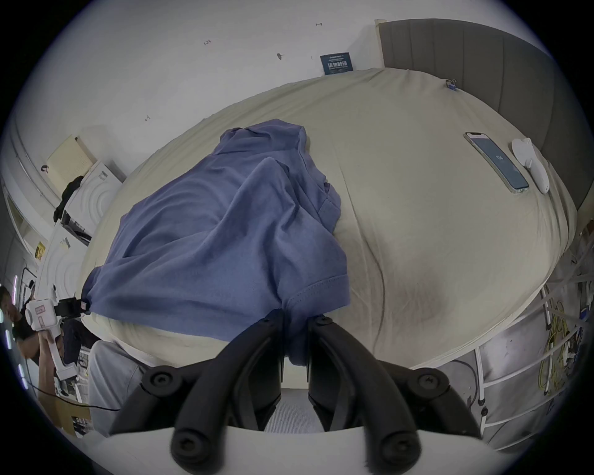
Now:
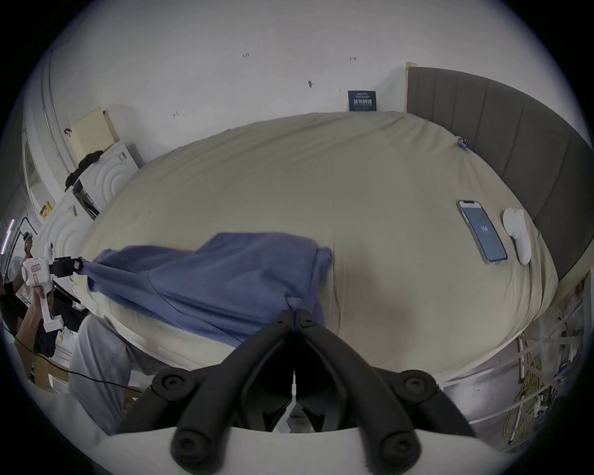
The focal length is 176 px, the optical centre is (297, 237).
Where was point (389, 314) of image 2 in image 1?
[436, 258]
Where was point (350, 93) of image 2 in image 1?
[322, 58]
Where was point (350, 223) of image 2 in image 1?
[359, 164]
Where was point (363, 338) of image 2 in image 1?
[414, 295]
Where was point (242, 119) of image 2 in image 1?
[216, 106]
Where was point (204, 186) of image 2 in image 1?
[185, 171]
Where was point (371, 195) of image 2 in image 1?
[373, 135]
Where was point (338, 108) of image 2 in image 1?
[313, 74]
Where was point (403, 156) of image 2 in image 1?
[394, 99]
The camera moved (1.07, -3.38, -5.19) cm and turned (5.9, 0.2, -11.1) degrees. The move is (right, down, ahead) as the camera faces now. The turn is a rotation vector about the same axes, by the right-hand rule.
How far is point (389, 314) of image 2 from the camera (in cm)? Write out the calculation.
Match in image 1: (436, 258)
Lens distortion: too large to triangulate
Depth by eye ≈ 17.3 cm
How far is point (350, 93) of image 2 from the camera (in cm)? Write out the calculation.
Match in image 1: (322, 58)
Lens distortion: too large to triangulate
Depth by eye ≈ 79.5 cm
